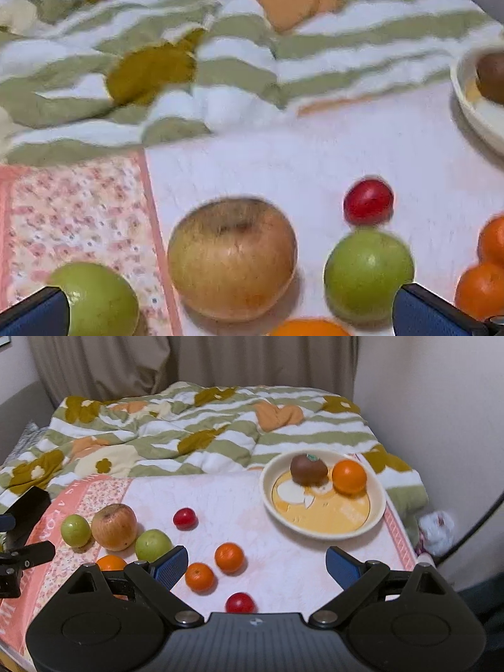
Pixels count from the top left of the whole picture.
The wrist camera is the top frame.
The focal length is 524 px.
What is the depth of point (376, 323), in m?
0.29
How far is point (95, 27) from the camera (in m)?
0.96
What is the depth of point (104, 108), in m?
0.77
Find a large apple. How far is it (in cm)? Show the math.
Position in the image: (233, 260)
Opposite edges: (167, 259), (297, 259)
Span in the image = 297 - 167 = 130 px
Actual span ≈ 6.9 cm
Depth = focal length · actual span / span in the image = 524 · 6.9 / 130 = 27.8 cm
